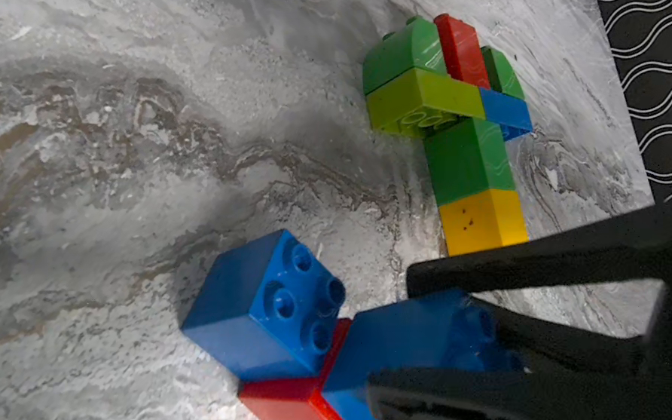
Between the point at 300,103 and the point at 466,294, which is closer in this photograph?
the point at 466,294

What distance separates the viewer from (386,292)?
0.825ft

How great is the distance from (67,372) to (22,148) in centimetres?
6.4

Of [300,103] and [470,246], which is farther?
[470,246]

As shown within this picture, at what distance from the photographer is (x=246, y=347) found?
154 millimetres

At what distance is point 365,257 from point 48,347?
0.151 metres

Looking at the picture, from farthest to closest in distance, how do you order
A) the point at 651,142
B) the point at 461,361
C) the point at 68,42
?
the point at 651,142
the point at 68,42
the point at 461,361

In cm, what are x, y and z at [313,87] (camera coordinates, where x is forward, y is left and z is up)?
(25.2, 1.4, 5.5)

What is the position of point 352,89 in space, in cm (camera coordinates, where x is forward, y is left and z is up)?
(27.7, -0.6, 5.9)

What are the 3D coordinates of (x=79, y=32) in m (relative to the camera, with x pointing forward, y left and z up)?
(0.165, 0.088, 0.057)

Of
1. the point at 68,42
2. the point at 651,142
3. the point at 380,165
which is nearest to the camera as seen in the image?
the point at 68,42

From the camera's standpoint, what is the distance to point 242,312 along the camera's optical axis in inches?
5.59

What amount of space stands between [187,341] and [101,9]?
0.114m

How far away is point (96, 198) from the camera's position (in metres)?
0.153

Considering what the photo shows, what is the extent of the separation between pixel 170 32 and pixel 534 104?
358 millimetres

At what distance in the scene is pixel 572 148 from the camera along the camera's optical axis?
1.686 feet

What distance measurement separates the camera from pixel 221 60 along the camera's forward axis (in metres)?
0.211

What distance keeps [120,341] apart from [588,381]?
12.2 centimetres

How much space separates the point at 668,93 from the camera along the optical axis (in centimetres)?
72.8

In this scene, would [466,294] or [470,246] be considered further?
[470,246]

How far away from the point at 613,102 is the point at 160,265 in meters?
0.638

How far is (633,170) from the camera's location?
2.147 feet

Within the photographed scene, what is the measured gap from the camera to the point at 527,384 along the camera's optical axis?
114 mm
